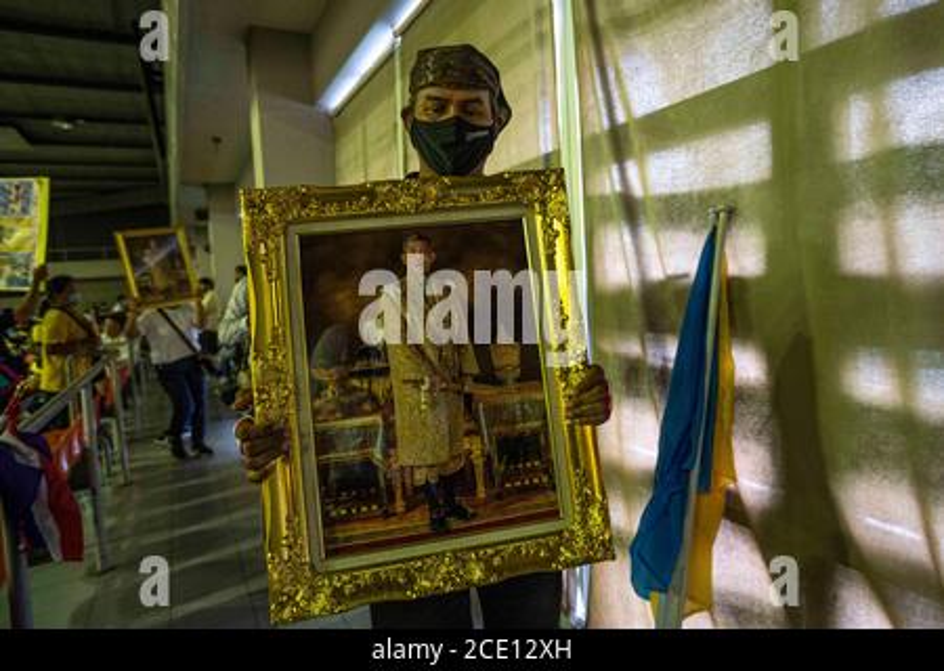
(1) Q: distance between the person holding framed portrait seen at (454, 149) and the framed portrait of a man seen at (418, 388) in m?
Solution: Approximately 0.43 m
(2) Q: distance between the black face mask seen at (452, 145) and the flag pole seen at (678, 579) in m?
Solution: Approximately 0.95 m
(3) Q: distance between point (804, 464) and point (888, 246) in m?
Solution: Approximately 0.45 m
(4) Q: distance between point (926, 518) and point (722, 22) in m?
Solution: Approximately 1.04 m
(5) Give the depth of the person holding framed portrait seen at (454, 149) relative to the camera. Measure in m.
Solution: Approximately 1.28 m
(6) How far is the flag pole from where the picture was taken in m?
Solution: Approximately 1.44 m
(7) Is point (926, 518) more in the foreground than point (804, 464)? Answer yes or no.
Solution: Yes
